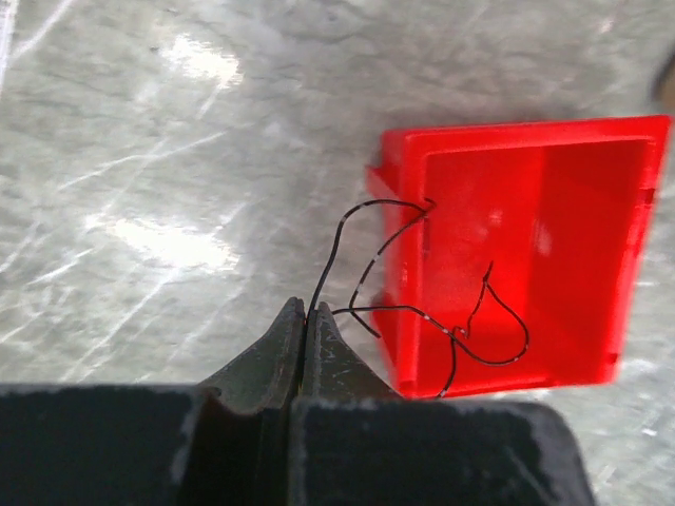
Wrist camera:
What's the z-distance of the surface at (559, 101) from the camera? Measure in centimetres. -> about 26.5 centimetres
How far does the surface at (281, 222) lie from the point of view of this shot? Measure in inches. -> about 10.5 inches
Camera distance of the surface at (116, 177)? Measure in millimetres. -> about 244 millimetres
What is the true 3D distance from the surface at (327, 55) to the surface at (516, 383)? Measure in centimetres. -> about 22.3 centimetres
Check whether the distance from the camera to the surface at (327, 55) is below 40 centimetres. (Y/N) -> Y
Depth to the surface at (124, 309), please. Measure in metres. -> about 0.273 metres
